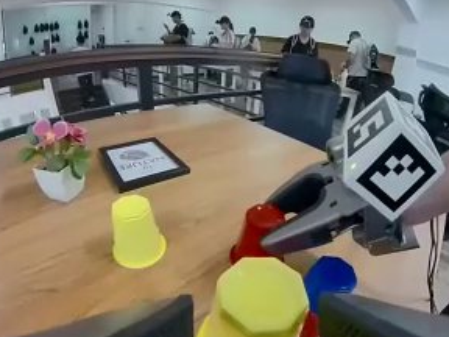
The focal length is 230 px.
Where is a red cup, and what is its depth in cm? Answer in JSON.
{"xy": [262, 220], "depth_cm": 26.9}
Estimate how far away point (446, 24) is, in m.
2.779
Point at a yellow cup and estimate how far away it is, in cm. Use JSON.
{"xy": [137, 242], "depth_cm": 27.0}
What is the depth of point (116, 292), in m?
0.244
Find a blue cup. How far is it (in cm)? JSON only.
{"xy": [332, 275], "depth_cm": 22.2}
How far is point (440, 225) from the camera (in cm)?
44.5
